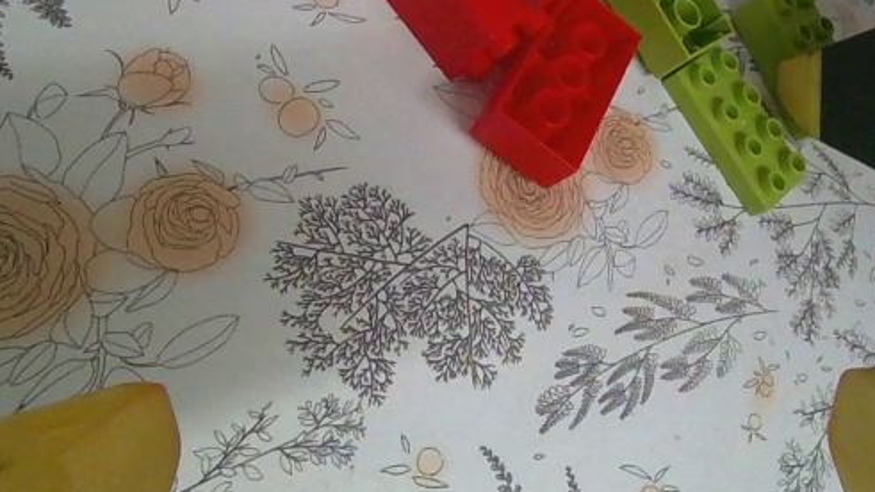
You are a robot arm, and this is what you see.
**Question:** To get the green brick near 742,138 out of the picture by the longest sideways route, do I slide it right or left?
**Answer:** left

**Question:** With columns numbered from the left edge, is the column shift that would bring the floral table cover near 200,173 to the centre negative or positive?
**Answer:** positive

**Question:** Ignoring the half of the frame that the green brick near 742,138 is in, which half remains to look at, left or right?
**Answer:** left

